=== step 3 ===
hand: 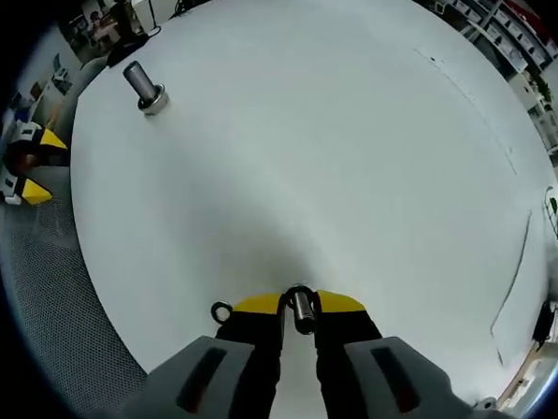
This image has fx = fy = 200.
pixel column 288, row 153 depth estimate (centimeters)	15.3
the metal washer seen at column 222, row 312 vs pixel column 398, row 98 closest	metal washer seen at column 222, row 312
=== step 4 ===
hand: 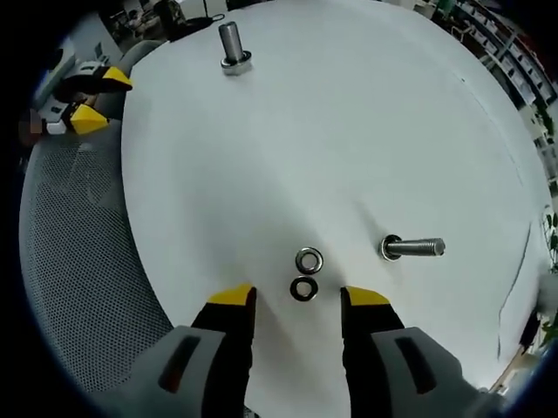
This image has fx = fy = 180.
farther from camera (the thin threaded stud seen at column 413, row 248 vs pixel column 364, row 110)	pixel column 364, row 110
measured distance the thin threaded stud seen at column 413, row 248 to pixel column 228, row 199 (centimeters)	13.3
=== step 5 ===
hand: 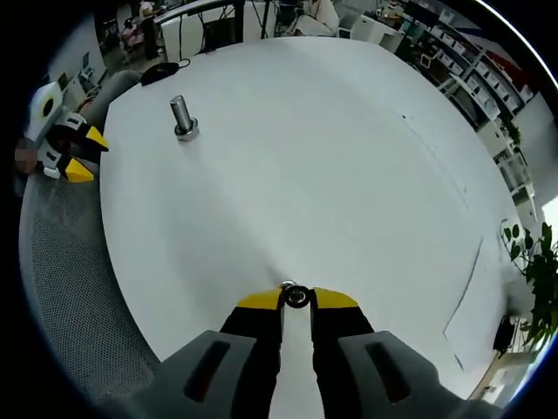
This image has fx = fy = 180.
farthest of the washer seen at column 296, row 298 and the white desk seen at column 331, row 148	white desk
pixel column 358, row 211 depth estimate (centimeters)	22.0
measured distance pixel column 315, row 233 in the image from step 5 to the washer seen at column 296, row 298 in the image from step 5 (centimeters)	9.5
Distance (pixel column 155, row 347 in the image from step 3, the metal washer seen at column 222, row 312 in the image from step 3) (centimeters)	9.1
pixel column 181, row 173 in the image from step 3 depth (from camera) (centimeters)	15.4
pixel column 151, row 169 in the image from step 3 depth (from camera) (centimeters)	15.6
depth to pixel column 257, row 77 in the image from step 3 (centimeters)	17.3
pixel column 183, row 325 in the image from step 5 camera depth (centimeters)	14.5
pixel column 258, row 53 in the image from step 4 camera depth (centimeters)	17.8
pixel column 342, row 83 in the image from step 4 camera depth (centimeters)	16.1
